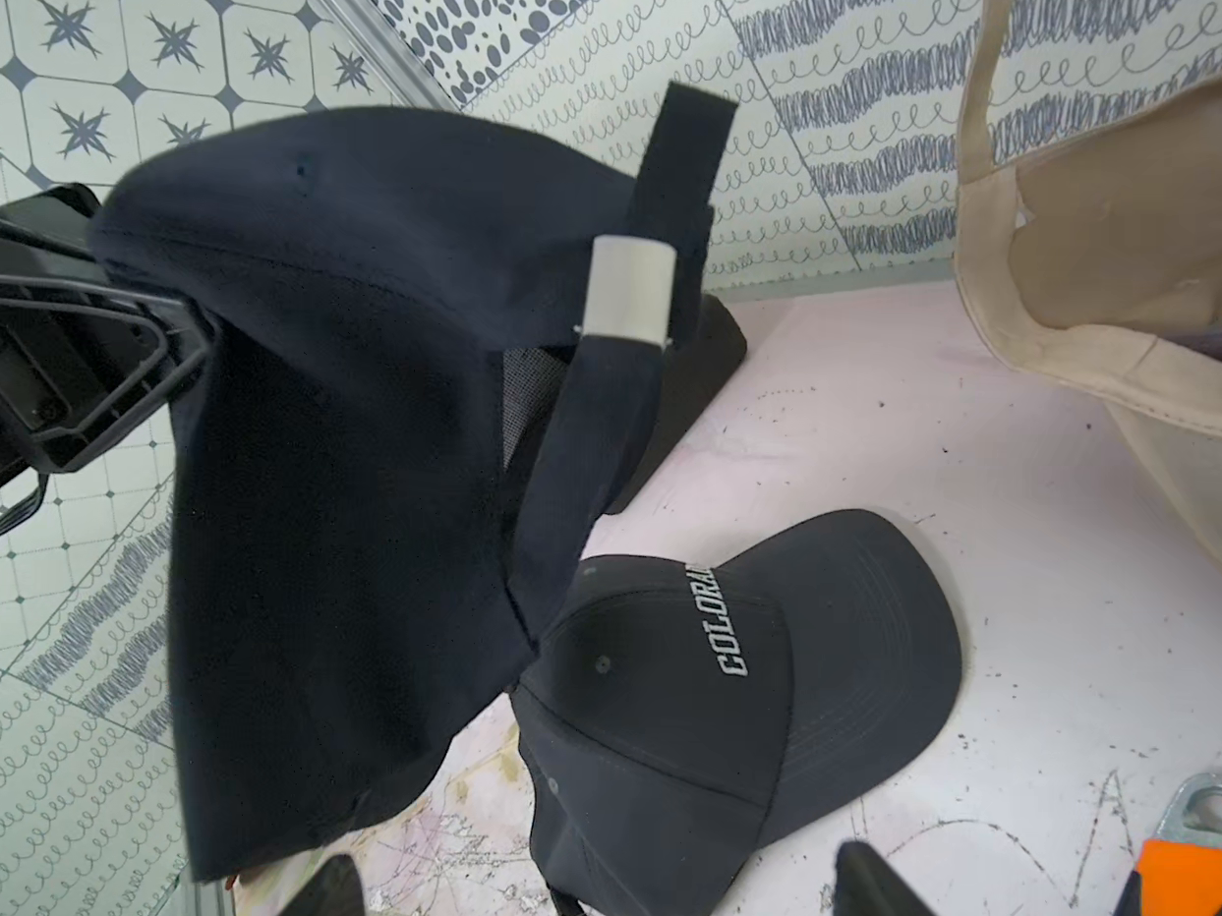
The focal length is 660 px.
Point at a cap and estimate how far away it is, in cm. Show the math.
Location: (726, 699)
Endpoints: (525, 762), (960, 680)
Size in pixels = sqrt((960 - 525)**2 + (762 - 680)**2) = 443 px
Actual size ~ 21.0 cm
Depth = focal length * actual size / size in pixels = 660 * 21.0 / 443 = 31.3 cm
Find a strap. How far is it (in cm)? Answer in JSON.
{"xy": [672, 211], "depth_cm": 13.5}
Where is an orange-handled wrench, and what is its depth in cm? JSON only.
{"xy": [1197, 875], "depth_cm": 21.2}
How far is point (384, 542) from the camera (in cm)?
17.0
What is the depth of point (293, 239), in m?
0.149
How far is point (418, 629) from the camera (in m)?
0.171
